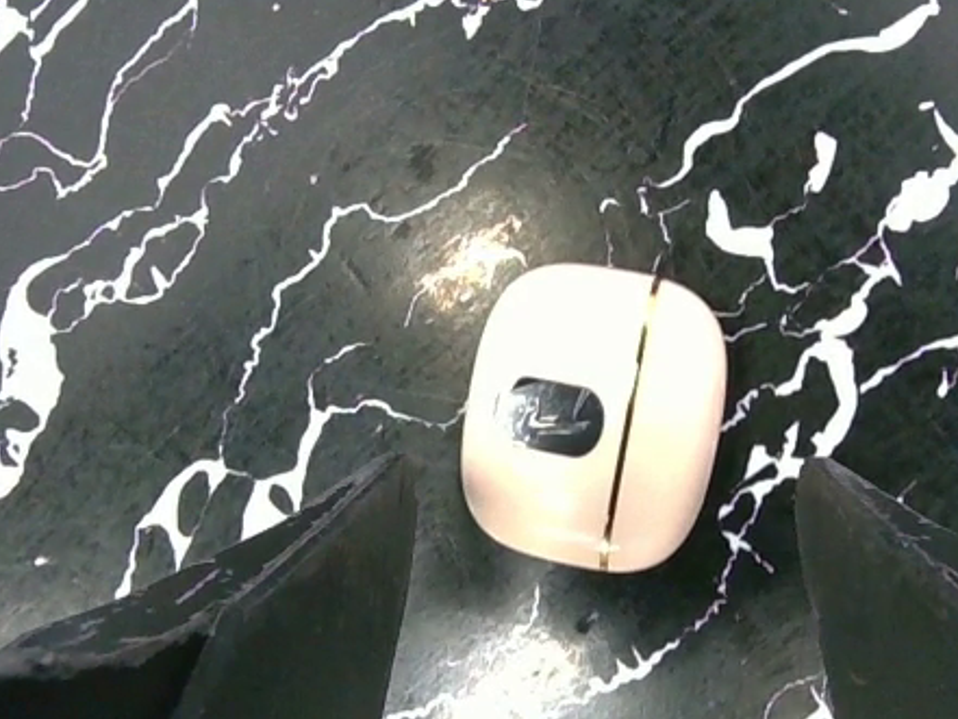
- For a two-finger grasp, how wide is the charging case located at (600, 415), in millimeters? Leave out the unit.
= 43
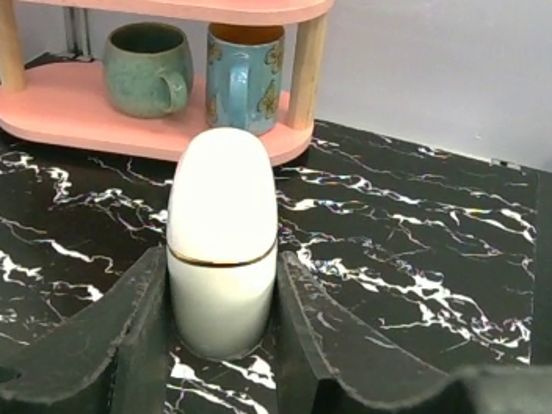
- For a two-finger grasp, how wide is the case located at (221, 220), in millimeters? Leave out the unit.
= 22
